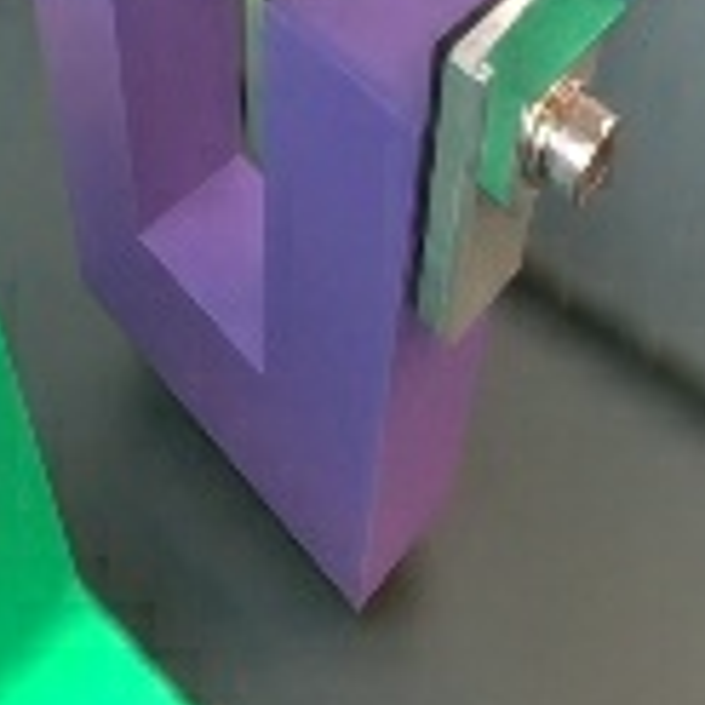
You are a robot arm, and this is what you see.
* **the spot at (48, 512) vs the spot at (312, 484) closest:** The spot at (48, 512).
* **the spot at (547, 455) vs the spot at (358, 249) closest:** The spot at (358, 249).
* **the spot at (128, 300) vs the spot at (277, 272) closest:** The spot at (277, 272).
* **the spot at (151, 696) camera range:** 14.8 centimeters.
* **estimated 3D distance, the spot at (277, 272) to the spot at (151, 696):** 6.4 centimeters.
